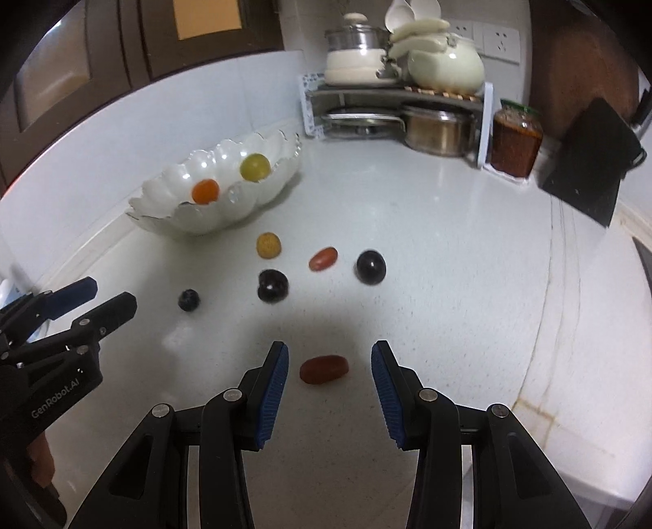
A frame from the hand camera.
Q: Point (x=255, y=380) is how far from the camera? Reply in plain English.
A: Somewhere near 84 mm.
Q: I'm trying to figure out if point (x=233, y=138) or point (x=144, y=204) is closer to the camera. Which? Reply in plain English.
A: The closer one is point (x=144, y=204).
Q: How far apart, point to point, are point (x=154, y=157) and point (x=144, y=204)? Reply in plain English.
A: Close to 123 mm.
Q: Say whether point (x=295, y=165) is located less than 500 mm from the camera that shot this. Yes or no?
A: Yes
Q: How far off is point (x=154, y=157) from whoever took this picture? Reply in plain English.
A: It's roughly 346 mm from the lens.
